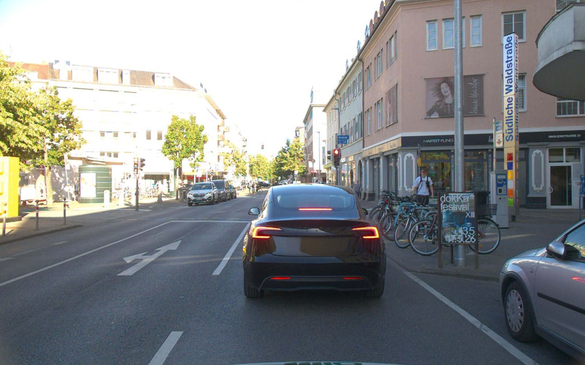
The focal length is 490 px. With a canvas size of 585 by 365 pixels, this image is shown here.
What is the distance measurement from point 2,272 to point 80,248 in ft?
9.80

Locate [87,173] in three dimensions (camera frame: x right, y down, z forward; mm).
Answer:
(-15376, -439, 36046)

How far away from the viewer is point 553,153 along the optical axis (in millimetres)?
26308

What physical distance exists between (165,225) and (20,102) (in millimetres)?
8874

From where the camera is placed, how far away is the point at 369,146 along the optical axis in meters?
36.9

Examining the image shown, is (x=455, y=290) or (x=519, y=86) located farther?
(x=519, y=86)

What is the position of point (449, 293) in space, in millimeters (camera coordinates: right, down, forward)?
(2060, 1482, 6671)

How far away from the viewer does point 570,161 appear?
24.9 m

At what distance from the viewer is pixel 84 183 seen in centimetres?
3609

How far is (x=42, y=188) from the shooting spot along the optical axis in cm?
3428

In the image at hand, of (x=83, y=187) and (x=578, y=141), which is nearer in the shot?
(x=578, y=141)

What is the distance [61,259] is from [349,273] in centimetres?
715

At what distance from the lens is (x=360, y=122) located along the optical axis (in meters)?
42.2

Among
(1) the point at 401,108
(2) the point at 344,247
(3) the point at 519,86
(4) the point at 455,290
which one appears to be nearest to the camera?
(2) the point at 344,247

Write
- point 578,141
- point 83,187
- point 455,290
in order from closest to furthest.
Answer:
point 455,290 < point 578,141 < point 83,187

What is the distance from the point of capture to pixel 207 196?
113ft

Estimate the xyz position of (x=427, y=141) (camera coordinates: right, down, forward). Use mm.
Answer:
(7137, -2000, 26911)

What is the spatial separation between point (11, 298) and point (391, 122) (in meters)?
25.6

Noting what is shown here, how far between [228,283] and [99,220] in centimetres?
1606

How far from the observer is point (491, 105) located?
26.0 m

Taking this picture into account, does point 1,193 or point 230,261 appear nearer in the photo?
point 230,261

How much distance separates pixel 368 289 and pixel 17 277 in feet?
20.0

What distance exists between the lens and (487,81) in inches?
1025
